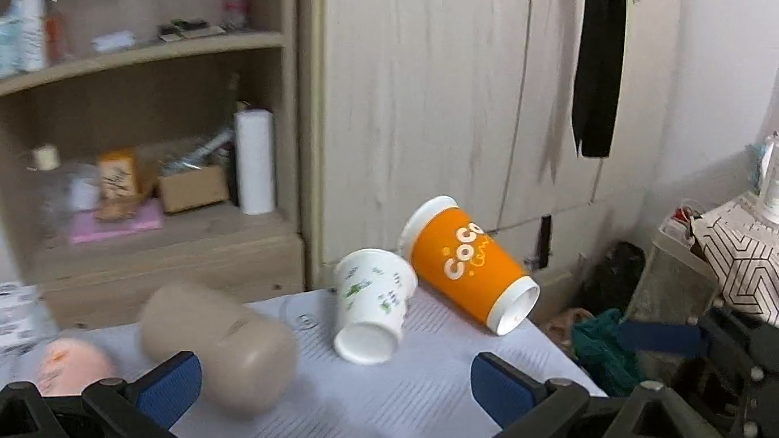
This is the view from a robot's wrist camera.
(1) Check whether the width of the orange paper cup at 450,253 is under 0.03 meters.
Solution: nope
